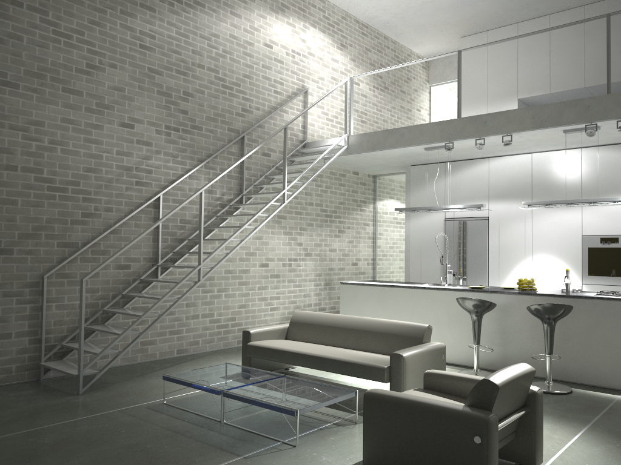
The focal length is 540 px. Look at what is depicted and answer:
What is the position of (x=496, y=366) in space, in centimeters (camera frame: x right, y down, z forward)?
(226, 162, 653)

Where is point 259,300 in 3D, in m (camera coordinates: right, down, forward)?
(-0.79, 1.05, 8.35)

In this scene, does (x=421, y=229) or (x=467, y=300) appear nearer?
(x=467, y=300)

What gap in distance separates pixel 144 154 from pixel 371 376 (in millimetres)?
4028

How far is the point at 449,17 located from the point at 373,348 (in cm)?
746

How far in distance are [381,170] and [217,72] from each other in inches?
150

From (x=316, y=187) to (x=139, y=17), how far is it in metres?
3.99

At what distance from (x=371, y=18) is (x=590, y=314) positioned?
7102 millimetres

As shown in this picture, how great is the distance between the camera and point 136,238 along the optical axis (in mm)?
5709

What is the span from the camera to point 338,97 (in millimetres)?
9957

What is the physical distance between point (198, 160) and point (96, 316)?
8.29 feet

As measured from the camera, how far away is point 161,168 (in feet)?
23.0

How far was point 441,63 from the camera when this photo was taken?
12.5 metres

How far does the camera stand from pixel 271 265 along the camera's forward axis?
857 centimetres

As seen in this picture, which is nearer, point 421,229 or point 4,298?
point 4,298

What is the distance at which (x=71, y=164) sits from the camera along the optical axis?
6.11 metres

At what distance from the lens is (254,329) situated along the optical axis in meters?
6.06

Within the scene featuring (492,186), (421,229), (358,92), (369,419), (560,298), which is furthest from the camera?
(358,92)

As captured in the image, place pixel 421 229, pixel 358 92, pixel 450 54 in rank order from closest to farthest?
pixel 450 54 < pixel 421 229 < pixel 358 92

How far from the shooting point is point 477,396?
3.10 meters

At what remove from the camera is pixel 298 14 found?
9.14 meters

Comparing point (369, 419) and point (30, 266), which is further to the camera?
point (30, 266)

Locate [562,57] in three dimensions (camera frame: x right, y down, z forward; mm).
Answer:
(4685, -3265, 10000)
